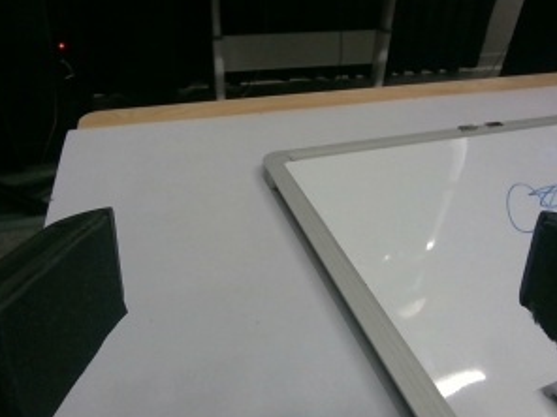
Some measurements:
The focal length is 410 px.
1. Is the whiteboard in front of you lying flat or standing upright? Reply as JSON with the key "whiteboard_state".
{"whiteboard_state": "lying flat"}
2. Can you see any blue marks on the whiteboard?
Yes, on the right side.
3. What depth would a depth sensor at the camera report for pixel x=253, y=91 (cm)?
Approximately 196.7 cm.
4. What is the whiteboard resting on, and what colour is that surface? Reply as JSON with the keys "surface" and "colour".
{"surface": "table", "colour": "white"}
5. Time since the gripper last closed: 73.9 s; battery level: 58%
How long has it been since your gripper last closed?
73.9 s
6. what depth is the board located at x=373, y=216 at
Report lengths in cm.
Approximately 28.9 cm.
